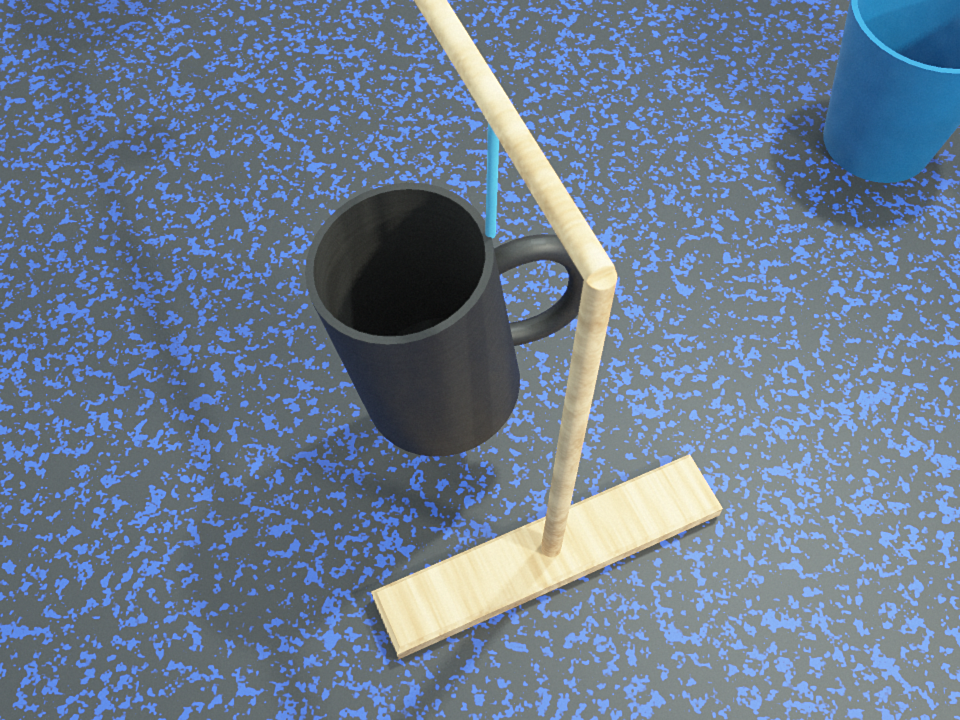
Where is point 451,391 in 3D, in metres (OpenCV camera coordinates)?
(-0.011, 0.012, 0.417)

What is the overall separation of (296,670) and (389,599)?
5.0 centimetres

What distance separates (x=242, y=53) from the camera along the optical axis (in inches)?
25.86

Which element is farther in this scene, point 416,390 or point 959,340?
point 959,340

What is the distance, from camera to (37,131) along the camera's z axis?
2.050ft

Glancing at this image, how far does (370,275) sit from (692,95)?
0.936 ft

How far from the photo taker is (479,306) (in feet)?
1.268

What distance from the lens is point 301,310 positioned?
566 millimetres

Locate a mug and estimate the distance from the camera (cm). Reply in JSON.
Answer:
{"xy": [414, 286], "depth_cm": 46.8}

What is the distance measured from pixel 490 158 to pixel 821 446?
0.258m

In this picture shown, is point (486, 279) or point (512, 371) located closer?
point (486, 279)

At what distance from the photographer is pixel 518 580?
0.483 m

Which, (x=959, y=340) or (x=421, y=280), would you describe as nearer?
(x=421, y=280)

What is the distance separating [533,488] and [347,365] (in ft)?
0.452

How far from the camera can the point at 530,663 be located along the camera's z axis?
18.76 inches

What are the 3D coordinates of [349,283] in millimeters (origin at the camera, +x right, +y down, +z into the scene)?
(-52, -30, 437)

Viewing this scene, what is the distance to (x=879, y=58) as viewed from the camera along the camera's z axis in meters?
0.536

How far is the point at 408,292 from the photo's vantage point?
18.52 inches
